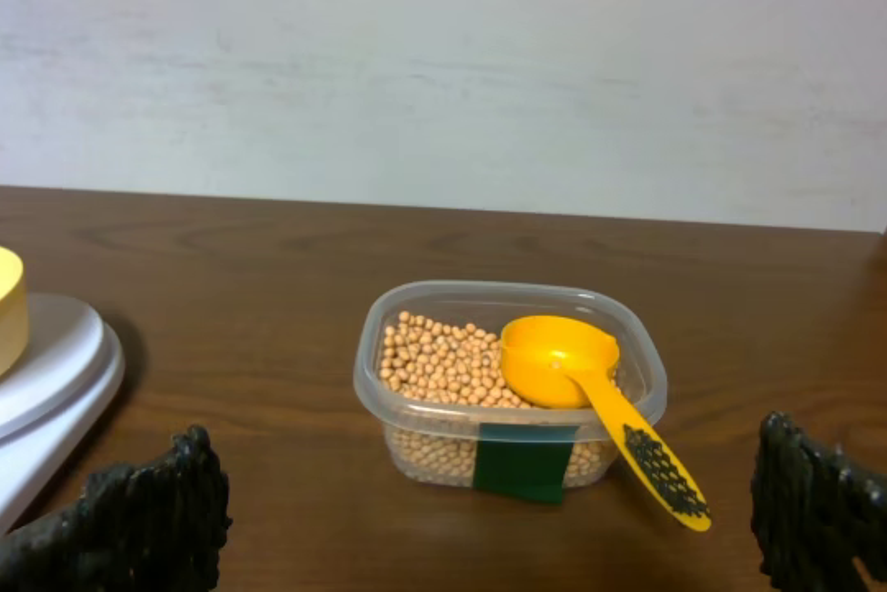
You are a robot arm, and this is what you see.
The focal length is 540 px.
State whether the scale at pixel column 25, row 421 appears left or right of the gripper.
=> From what I can see, left.
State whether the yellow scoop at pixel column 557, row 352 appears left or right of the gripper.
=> From what I can see, right.
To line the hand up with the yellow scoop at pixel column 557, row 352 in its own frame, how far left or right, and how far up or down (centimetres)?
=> You'd move 4.2 cm right and 7.7 cm down.
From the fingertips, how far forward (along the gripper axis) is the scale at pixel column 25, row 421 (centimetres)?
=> 14.1 cm in the pointing direction.
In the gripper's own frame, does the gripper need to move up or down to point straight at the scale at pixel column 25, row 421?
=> Go down.
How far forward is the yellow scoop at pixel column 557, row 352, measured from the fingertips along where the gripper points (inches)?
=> Looks like 6.9 in.
